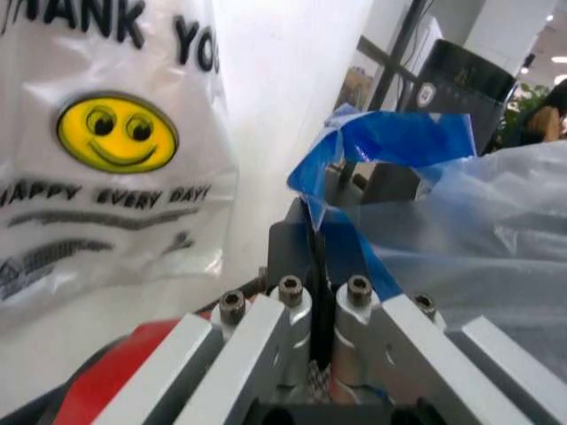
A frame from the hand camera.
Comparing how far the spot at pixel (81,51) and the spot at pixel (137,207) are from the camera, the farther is the spot at pixel (137,207).
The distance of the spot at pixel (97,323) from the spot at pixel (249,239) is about 32 cm.
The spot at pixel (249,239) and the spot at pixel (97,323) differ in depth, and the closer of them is the spot at pixel (97,323).
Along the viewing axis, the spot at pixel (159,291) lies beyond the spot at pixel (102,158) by 20 cm.
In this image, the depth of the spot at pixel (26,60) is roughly 23 cm.
